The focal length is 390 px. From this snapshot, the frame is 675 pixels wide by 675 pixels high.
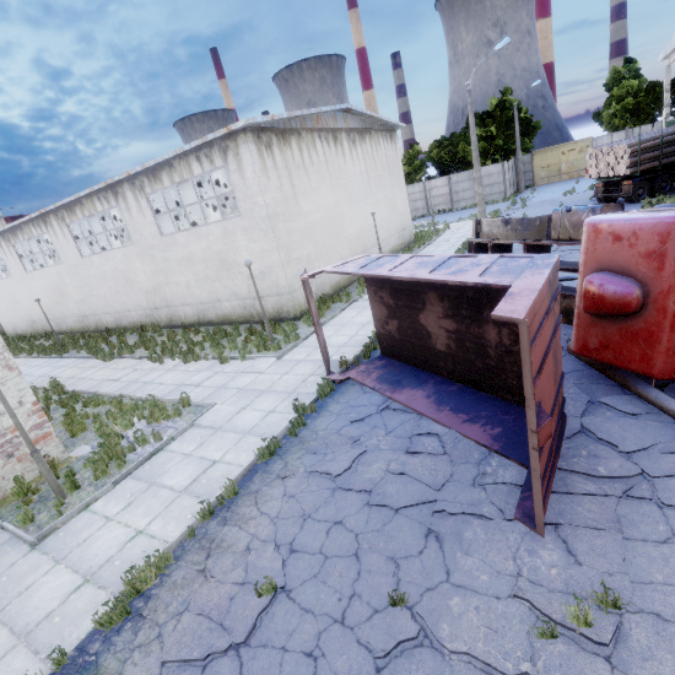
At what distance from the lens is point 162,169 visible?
17.8 metres

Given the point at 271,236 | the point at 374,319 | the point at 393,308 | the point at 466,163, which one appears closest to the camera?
the point at 393,308

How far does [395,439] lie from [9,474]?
948 cm

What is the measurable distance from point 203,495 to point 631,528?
701 centimetres

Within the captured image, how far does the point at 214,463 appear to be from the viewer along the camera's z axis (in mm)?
8684

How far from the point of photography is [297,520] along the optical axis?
21.5ft

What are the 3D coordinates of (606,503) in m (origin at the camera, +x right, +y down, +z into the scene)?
(3.71, 2.29, 5.46)

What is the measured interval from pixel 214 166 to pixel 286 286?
19.0 ft

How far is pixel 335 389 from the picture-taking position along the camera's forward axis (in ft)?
34.8

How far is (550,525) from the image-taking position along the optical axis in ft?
17.4

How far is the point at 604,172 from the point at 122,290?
30.1m

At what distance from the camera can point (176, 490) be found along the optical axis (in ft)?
26.6

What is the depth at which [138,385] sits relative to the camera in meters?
14.7

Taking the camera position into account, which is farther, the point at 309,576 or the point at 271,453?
the point at 271,453

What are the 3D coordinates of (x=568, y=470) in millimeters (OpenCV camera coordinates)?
(3588, 2064, 6146)

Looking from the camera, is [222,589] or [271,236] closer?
[222,589]

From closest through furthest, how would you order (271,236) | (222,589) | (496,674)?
(496,674) < (222,589) < (271,236)

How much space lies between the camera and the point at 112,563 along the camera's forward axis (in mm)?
6608

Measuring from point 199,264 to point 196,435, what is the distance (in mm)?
11387

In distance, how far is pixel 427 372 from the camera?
32.9ft

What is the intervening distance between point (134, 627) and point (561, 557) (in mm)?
5766

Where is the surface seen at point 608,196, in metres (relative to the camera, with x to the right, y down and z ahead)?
(17.36, -9.05, 25.49)

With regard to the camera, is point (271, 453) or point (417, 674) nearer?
point (417, 674)
